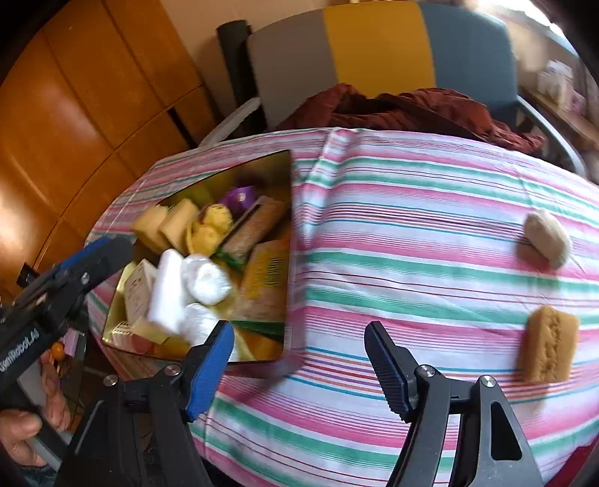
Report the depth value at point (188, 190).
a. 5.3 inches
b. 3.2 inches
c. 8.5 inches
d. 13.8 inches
d.

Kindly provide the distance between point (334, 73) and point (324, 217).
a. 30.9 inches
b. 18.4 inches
a.

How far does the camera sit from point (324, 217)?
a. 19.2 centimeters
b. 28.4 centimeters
b.

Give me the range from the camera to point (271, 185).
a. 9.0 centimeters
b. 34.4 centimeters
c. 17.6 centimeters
b.

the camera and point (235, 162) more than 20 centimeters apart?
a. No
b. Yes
b.

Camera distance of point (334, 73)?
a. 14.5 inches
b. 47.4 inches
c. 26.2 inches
c.

